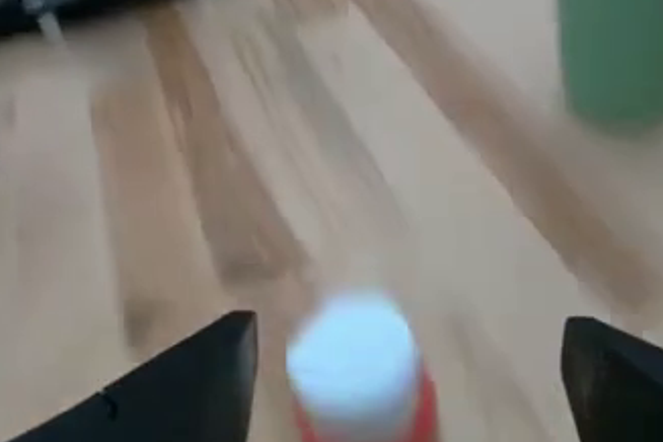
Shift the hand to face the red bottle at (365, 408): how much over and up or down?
0.8 cm left, then 2.2 cm down

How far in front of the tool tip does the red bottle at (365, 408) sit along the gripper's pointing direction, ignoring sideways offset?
1.2 cm

